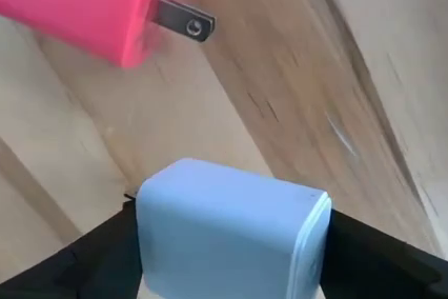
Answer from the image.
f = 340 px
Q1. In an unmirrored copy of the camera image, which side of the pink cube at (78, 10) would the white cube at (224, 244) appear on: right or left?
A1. Right

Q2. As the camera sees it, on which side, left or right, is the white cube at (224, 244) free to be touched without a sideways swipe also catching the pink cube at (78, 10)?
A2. Right

